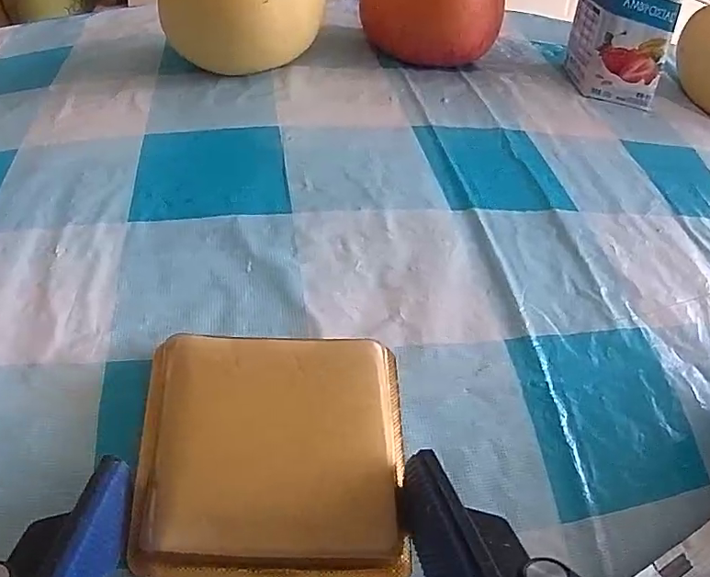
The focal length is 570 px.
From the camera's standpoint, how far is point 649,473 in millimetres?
136

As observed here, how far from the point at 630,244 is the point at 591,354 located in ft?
0.208

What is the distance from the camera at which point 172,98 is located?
0.235m

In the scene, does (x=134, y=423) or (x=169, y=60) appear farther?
(x=169, y=60)

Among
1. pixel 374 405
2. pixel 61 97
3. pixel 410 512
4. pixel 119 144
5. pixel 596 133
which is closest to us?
pixel 410 512

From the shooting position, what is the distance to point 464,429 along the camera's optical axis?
0.457ft

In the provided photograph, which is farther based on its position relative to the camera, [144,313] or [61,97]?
[61,97]

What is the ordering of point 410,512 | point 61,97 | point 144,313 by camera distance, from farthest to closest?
1. point 61,97
2. point 144,313
3. point 410,512

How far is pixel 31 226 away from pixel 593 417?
0.625ft

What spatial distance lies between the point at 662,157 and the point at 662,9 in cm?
8.2

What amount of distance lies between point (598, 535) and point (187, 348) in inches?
4.46

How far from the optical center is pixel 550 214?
20.5 cm

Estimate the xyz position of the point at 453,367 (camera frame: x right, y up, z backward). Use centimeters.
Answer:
(2.7, -2.1, -15.2)

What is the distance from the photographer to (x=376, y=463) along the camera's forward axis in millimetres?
117

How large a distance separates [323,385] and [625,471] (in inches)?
3.41

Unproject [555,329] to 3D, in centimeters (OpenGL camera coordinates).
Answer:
(6.2, -1.2, -16.6)

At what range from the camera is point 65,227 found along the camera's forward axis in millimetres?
173

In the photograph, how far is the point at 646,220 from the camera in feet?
0.697

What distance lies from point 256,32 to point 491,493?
20.4 cm

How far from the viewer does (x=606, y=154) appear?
243 mm

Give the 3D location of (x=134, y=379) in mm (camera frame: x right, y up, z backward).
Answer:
(-57, -24, -137)

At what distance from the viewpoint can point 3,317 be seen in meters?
0.145

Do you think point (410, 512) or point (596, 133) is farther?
point (596, 133)
